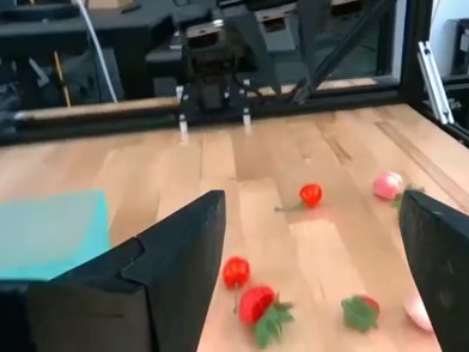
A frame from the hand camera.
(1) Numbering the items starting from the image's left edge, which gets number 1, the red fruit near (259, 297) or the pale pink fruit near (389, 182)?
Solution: the red fruit
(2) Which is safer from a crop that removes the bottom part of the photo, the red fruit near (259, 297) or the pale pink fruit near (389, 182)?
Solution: the pale pink fruit
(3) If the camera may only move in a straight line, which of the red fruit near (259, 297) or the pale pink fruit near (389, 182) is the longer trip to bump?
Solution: the pale pink fruit
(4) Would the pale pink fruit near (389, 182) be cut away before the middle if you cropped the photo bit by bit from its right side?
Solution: yes
